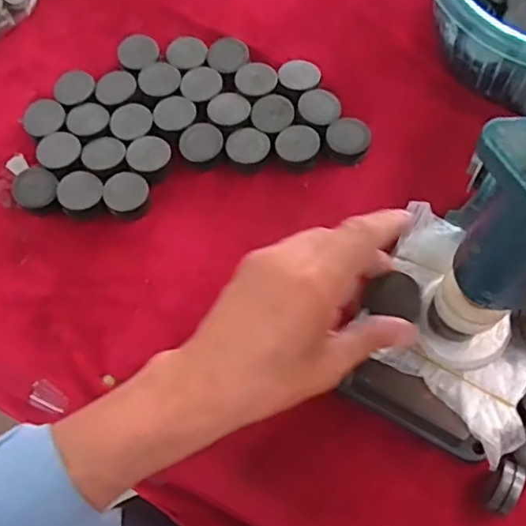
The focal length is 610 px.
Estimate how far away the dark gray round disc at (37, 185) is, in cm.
44.8
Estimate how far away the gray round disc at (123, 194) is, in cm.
44.5
